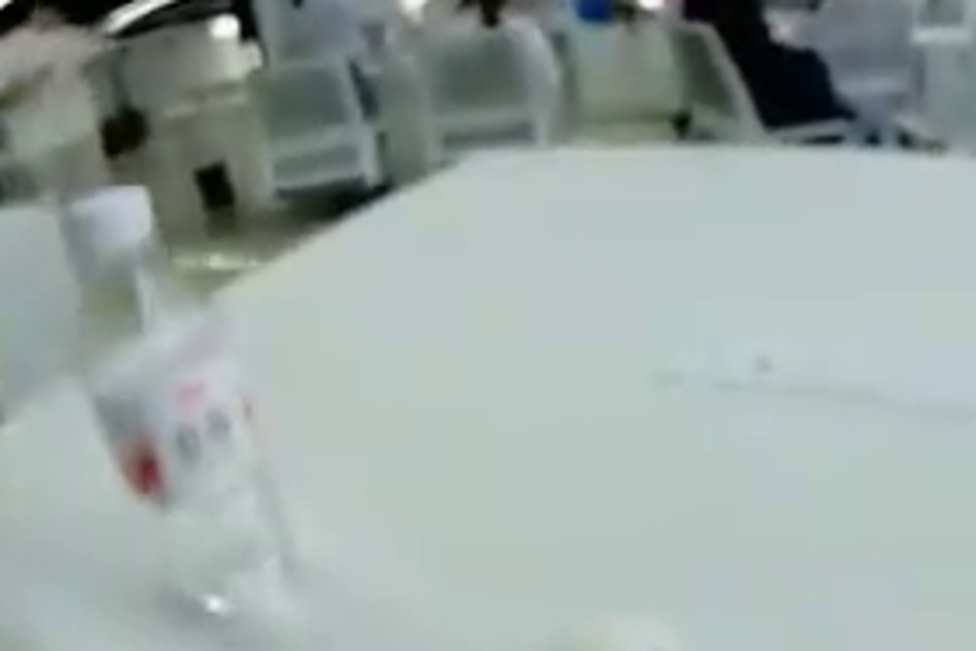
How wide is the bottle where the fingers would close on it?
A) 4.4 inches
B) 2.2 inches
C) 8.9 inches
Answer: B
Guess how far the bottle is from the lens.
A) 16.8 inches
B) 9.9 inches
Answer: B
